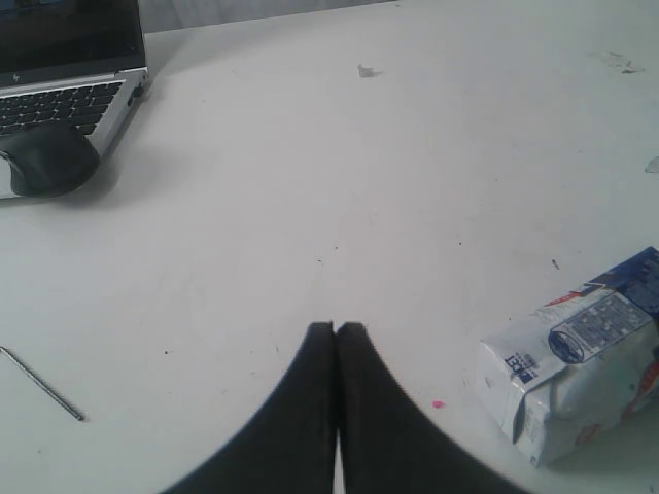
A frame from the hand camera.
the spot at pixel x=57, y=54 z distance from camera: 55.8 cm.
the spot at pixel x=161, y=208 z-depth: 39.5 cm.
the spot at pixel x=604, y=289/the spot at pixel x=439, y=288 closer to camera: The spot at pixel x=604, y=289.
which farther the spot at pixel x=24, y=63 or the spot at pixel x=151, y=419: The spot at pixel x=24, y=63.
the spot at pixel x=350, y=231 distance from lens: 34.3 cm.
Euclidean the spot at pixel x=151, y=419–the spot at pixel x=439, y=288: 16.8 cm.
